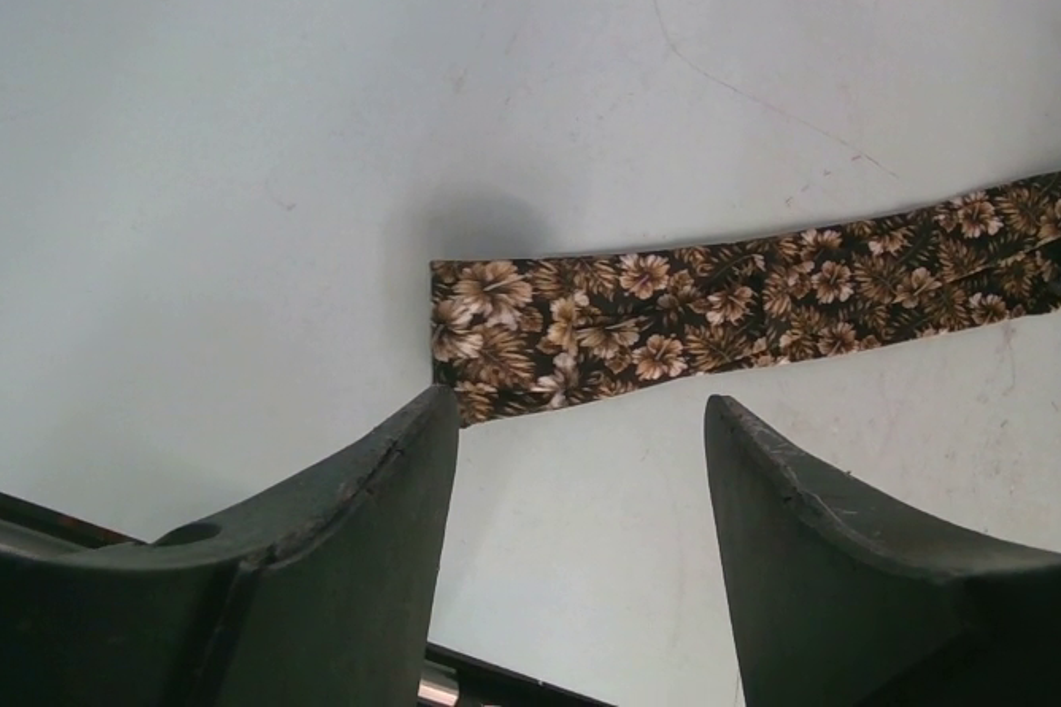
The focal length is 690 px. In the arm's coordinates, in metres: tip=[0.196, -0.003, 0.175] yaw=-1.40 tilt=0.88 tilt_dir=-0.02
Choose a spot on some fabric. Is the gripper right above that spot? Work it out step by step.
Fabric: pixel (564, 332)
Spot straight below the gripper: (506, 364)
Gap right in the image ≈ 0.023 m
Gap up in the image ≈ 0.012 m
Image right, in the arm's axes = (cos(yaw), sin(yaw)) = (cos(-1.40), sin(-1.40)) = (0.170, -0.985)
Image up, in the arm's axes = (-sin(yaw), cos(yaw)) = (0.985, 0.170)
Move = gap right × image right + gap up × image up = 0.023 × (0.170, -0.985) + 0.012 × (0.985, 0.170) = (0.016, -0.021) m
Target = tip + move = (0.196, -0.003) + (0.016, -0.021) = (0.212, -0.024) m
Length of the move = √(0.016² + (-0.021)²) = 0.026 m
Lined up (within 0.02 m)? 0.026 ≥ 0.02, so no
